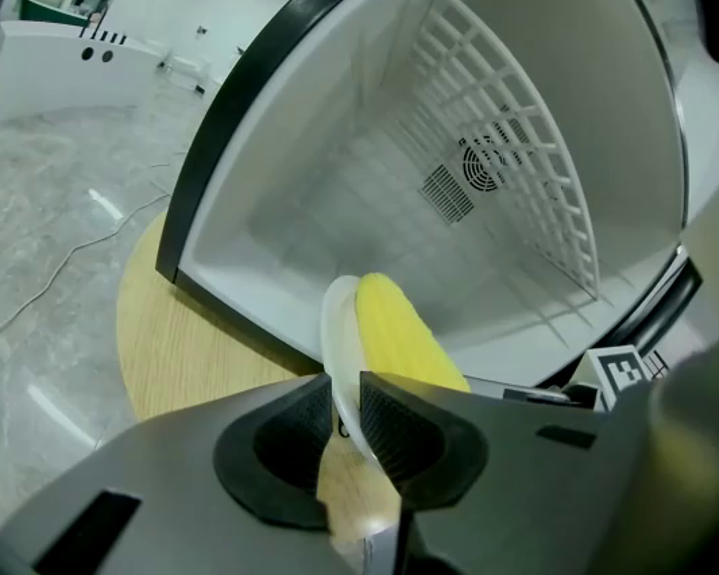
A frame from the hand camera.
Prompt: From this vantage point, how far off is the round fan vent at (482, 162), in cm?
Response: about 23.9 centimetres

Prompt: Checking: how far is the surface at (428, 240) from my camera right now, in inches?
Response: about 12.9 inches

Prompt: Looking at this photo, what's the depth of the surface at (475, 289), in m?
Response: about 0.366 metres

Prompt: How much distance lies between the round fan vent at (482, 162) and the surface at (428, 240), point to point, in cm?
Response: about 14.6 centimetres

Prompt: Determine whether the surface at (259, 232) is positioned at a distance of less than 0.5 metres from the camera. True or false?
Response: true

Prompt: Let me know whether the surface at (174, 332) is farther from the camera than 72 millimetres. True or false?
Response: true

